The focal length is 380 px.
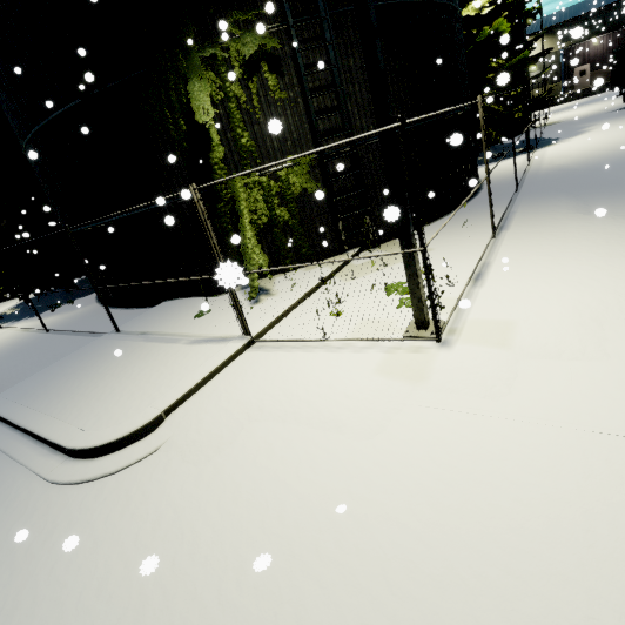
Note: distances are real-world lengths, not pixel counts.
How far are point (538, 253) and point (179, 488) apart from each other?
7618 millimetres

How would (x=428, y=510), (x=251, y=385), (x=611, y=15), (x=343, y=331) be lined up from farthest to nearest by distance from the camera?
(x=611, y=15)
(x=343, y=331)
(x=251, y=385)
(x=428, y=510)

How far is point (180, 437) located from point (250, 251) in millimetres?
5065

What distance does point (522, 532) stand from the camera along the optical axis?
3.11 m

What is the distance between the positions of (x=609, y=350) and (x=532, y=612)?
337 cm

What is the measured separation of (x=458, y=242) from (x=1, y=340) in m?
16.5

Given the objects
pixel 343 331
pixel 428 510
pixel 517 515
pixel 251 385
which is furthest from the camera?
pixel 343 331

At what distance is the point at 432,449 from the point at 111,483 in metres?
4.07

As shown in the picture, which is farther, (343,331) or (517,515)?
(343,331)

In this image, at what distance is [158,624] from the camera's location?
10.3ft

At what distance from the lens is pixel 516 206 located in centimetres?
1124

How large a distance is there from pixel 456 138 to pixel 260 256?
5.92 metres

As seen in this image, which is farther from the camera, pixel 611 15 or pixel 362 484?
pixel 611 15

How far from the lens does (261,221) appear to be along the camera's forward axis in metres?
10.3

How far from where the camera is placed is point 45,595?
361 cm

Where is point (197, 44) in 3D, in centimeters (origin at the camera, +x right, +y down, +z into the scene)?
(-274, -640, 860)

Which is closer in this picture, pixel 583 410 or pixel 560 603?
pixel 560 603

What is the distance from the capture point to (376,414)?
185 inches

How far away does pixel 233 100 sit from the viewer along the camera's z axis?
9067 millimetres

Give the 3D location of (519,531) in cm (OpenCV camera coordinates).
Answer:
(162, 172, 312)

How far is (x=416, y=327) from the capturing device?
602 centimetres

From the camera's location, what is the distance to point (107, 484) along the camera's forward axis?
16.0 ft

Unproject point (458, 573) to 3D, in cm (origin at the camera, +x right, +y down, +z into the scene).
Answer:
(108, 195, 294)
